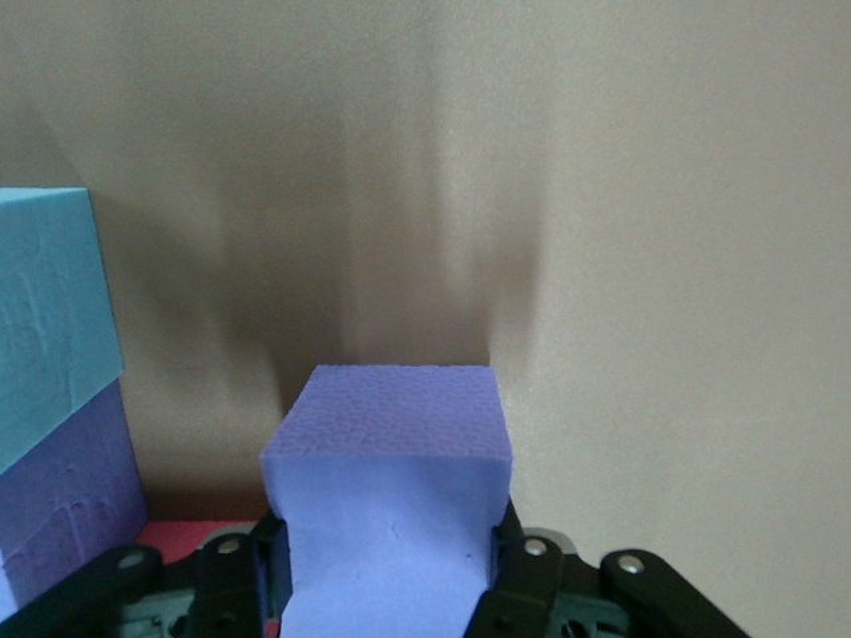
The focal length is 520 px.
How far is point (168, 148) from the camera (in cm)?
14.8
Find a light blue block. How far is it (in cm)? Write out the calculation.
Pixel: (60, 355)
Endpoints: (61, 189), (61, 423)
Size in the image = 423 - 189 = 234 px
Real size ~ 6.3 cm
Depth = focal length * real size / size in the image = 520 * 6.3 / 234 = 14.0 cm
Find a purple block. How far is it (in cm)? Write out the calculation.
Pixel: (388, 457)
Endpoints: (270, 501), (507, 501)
Size in the image = 507 - 270 = 237 px
Real size ~ 5.6 cm
Depth = focal length * real size / size in the image = 520 * 5.6 / 237 = 12.3 cm
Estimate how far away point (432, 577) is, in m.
0.126
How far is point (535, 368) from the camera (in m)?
0.177
